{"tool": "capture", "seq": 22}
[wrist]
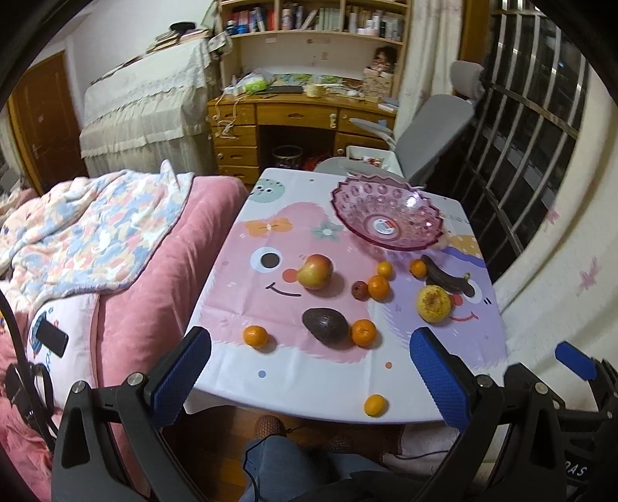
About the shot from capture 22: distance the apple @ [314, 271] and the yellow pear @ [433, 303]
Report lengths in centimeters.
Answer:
22.8
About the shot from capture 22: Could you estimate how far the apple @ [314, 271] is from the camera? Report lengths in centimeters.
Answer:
41.4
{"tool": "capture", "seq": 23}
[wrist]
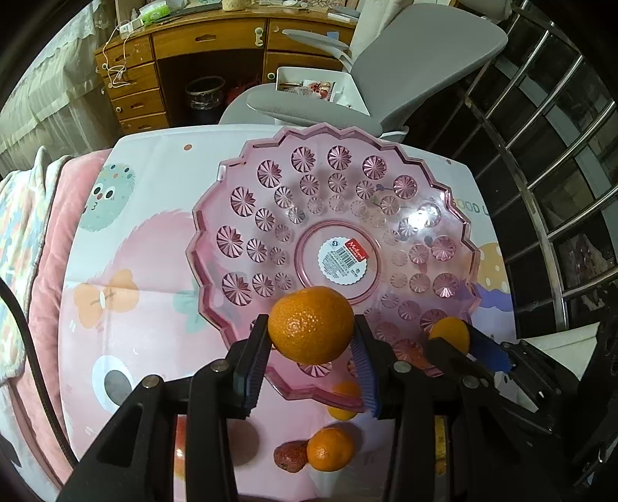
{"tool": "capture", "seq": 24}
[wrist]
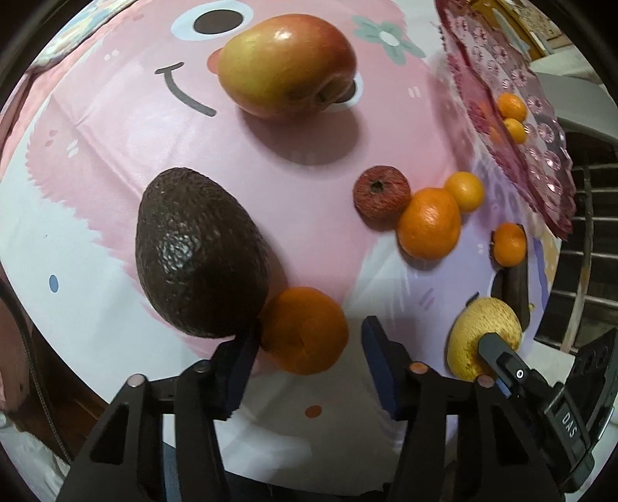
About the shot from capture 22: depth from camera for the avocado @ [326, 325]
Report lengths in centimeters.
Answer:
36.5
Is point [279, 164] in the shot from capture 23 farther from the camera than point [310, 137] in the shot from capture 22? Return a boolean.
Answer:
false
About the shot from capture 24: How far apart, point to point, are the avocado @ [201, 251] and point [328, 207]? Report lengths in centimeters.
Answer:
8.3
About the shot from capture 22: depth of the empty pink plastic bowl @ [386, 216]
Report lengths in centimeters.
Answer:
59.9
